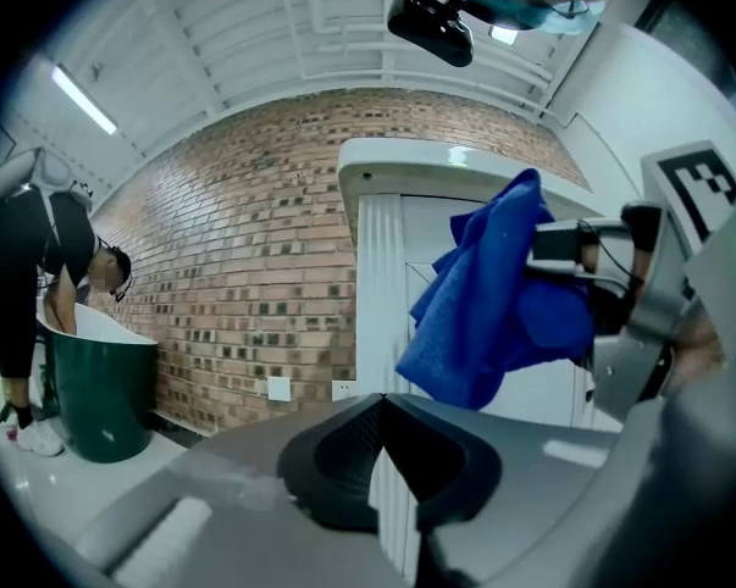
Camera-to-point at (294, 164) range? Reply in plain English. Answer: It's 32.6 inches away.
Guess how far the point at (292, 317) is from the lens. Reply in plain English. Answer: Its depth is about 25.6 inches.
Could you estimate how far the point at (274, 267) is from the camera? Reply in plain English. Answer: I'd say 27.5 inches.
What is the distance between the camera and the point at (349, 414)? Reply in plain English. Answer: It's about 3.0 inches away.
